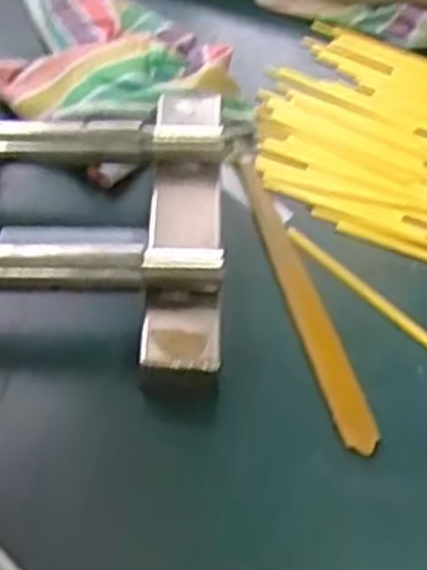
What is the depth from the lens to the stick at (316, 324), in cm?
45.0
